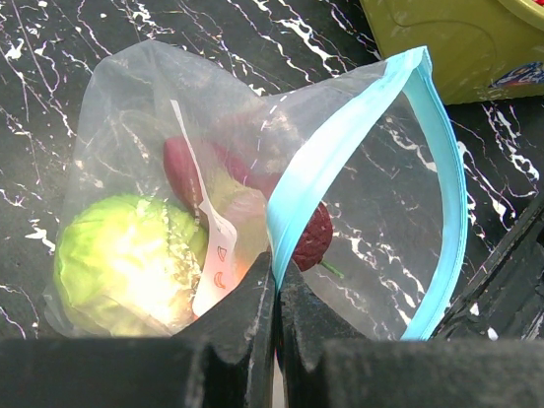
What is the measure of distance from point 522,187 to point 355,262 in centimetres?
24.4

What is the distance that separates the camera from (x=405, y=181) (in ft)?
1.41

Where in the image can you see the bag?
[170, 120]

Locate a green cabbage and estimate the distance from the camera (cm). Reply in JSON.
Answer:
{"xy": [124, 262], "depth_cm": 24.9}

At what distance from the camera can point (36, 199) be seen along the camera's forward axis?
0.32 meters

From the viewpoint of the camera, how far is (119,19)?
391 millimetres

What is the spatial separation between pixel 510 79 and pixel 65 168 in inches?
16.32

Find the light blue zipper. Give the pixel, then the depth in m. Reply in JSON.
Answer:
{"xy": [336, 154], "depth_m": 0.123}

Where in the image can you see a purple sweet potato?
(182, 170)

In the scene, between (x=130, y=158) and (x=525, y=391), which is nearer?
(x=525, y=391)

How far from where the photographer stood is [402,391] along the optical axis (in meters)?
0.03

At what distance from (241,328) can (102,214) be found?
0.687 feet

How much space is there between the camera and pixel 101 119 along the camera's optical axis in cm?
35.2

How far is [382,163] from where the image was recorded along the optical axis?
42.8cm

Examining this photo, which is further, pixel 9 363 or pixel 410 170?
pixel 410 170

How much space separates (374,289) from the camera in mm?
380

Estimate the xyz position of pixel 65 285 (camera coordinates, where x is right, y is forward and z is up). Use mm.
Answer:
(-125, 259, -49)

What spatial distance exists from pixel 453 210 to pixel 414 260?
0.733 ft

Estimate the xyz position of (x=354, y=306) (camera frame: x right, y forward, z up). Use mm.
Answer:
(72, 369, -89)

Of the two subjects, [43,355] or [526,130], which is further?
[526,130]

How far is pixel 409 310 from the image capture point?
0.38m
